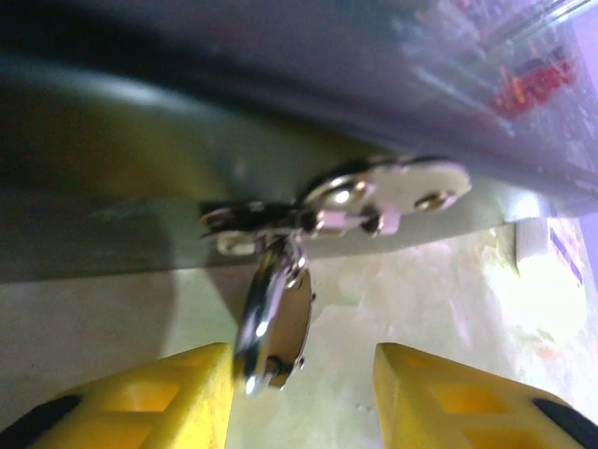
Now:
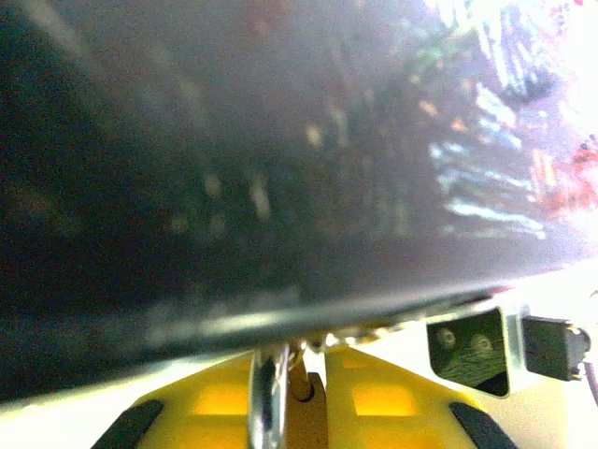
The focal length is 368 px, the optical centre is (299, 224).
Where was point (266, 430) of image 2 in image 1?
on the gripper
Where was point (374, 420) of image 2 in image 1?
on the gripper
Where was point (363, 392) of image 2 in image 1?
on the gripper
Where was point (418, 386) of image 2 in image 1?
on the gripper
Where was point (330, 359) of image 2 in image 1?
on the gripper
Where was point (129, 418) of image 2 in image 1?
on the gripper
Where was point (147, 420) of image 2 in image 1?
on the gripper
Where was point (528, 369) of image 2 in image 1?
out of view
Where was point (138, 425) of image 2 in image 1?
on the gripper
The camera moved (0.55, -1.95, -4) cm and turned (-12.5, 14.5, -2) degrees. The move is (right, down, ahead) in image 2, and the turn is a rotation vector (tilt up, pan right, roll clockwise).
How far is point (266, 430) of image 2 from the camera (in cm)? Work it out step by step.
Match in image 1: it moves with the camera, so can't triangulate
Depth by eye ≈ 6.0 cm
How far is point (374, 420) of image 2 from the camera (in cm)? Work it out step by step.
Match in image 1: it moves with the camera, so can't triangulate
Depth by eye ≈ 6.0 cm
